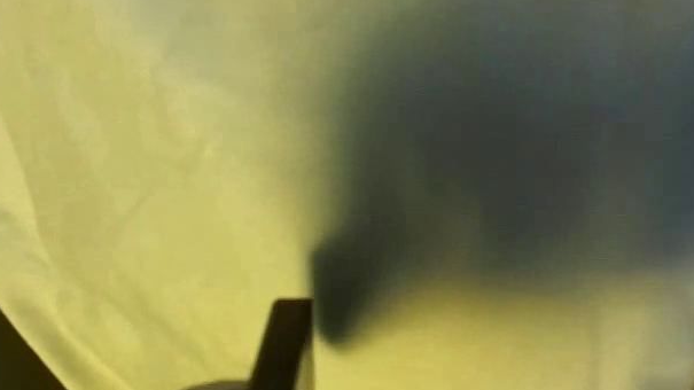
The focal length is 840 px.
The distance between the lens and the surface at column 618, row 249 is 145 mm.
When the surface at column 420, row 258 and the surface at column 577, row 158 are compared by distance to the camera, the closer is the surface at column 577, row 158.
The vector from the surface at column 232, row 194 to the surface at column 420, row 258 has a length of 46 mm.
